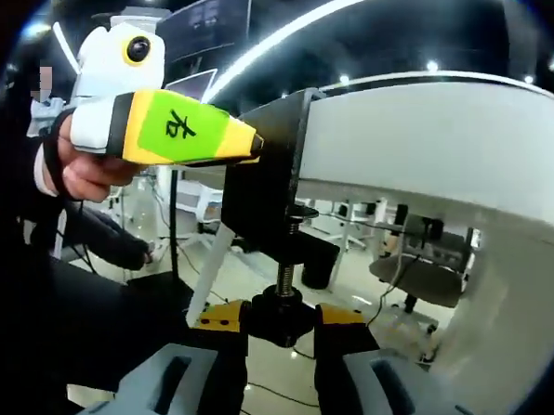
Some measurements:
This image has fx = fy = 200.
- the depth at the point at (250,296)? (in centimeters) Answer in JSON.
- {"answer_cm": 113.9}
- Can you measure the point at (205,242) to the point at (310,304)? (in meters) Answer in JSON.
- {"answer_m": 1.058}
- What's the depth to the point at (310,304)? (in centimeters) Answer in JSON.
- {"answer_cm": 111.3}
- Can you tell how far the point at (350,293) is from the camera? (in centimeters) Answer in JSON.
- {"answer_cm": 129.0}
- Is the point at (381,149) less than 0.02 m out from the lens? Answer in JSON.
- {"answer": false}
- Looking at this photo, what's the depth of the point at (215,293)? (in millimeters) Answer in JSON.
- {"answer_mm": 1093}
